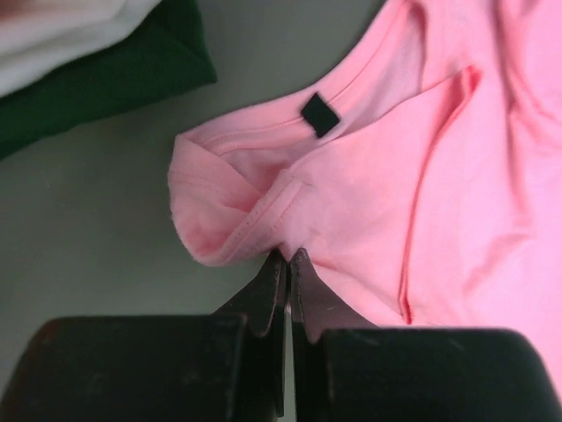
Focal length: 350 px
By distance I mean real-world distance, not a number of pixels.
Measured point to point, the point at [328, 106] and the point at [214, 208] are 8.3 centimetres apart.
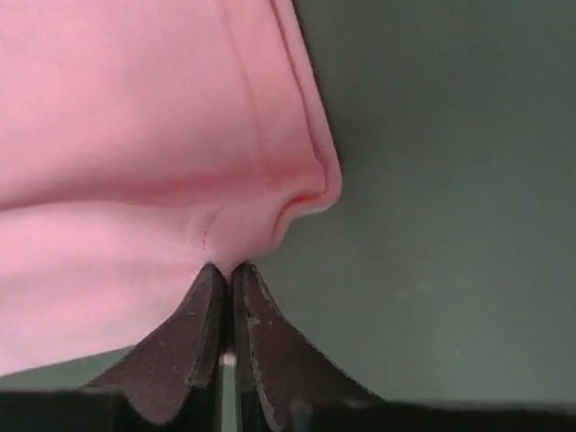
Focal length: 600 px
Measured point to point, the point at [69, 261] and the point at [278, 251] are 9.1 centimetres apart.
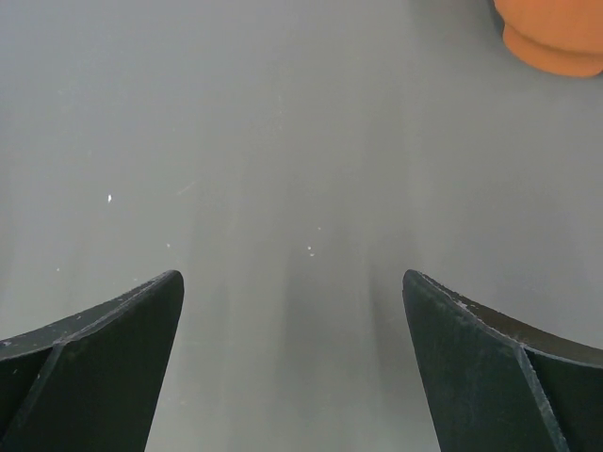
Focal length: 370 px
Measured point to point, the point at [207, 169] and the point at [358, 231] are 13.2 centimetres apart.
